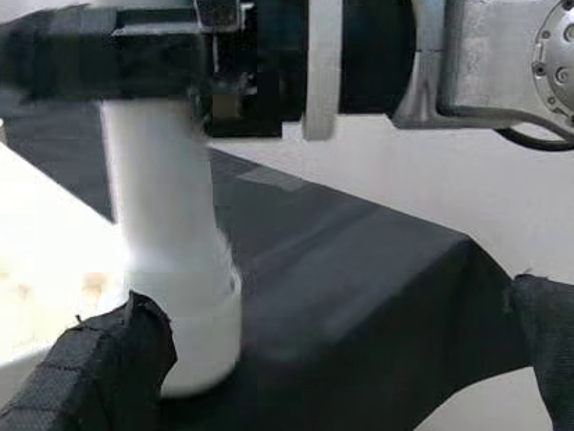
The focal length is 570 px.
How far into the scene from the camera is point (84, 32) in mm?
169

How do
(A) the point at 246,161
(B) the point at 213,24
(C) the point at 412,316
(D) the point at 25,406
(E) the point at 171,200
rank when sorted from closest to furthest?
(D) the point at 25,406 < (B) the point at 213,24 < (E) the point at 171,200 < (C) the point at 412,316 < (A) the point at 246,161

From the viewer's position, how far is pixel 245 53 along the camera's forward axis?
0.174 metres

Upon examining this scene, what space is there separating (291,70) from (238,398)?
14.4 centimetres

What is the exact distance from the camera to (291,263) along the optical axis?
0.360m

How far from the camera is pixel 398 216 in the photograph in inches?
16.86

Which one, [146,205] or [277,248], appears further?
[277,248]

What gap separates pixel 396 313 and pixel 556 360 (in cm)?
24.1

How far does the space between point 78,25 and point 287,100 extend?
0.216 feet

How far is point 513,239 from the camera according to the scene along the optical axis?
434mm

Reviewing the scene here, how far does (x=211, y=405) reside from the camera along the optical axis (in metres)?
0.239

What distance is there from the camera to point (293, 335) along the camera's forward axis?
0.290m

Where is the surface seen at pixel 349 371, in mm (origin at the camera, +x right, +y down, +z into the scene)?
(33, 84, 293)

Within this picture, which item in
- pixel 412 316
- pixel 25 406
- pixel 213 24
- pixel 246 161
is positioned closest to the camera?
pixel 25 406

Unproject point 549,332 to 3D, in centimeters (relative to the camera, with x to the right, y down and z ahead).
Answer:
(4.4, 2.0, 9.1)

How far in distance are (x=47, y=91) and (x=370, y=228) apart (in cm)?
27.1

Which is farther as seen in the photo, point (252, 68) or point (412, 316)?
point (412, 316)

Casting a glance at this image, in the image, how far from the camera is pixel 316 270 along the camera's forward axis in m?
0.352

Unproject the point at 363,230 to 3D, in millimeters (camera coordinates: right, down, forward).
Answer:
(55, 12, 407)

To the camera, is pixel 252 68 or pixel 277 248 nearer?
pixel 252 68

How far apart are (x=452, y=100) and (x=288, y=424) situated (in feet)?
0.532

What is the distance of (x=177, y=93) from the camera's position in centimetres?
18.1

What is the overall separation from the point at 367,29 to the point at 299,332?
16.5cm
